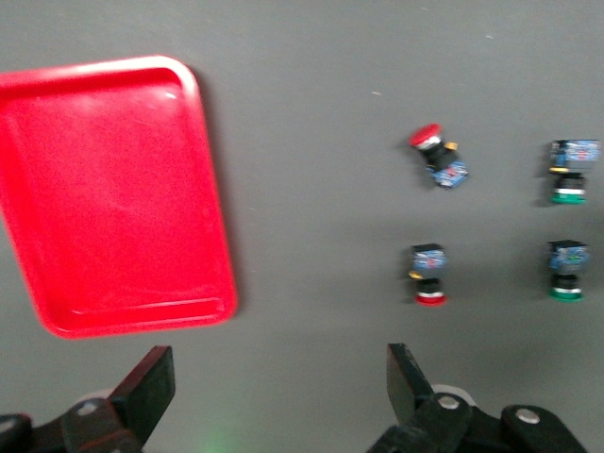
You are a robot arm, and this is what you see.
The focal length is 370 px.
Determine the distance from the surface at 530,400 to the surface at 137,383. Tell me briefly. Somewhere around 63.0 centimetres.
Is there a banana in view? No.
The surface at 570,232 is less than 20 centimetres from camera, true? No.
Point to the tray. 105,188
